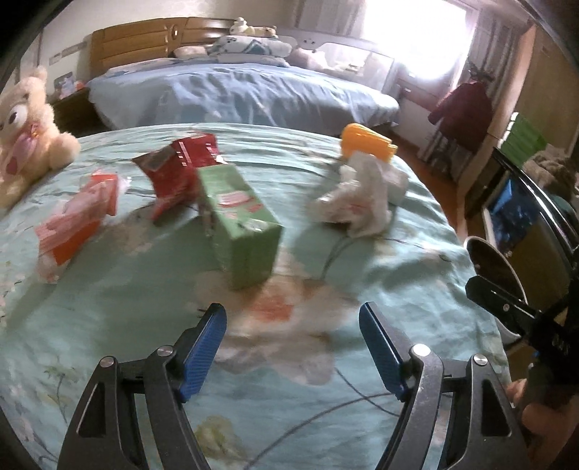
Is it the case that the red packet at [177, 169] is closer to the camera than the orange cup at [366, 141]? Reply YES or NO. YES.
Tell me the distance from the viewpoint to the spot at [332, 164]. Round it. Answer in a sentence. The spot at [332, 164] lies at roughly 29 centimeters from the camera.
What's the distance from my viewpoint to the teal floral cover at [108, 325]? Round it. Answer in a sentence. The teal floral cover at [108, 325] has a depth from the camera of 10 centimeters.
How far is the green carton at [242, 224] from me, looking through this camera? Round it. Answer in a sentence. The distance between the lens and the green carton at [242, 224] is 12 centimeters.
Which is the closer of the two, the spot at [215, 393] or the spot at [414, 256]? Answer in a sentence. In this photo, of the spot at [215, 393] and the spot at [414, 256], the one closer to the camera is the spot at [215, 393].
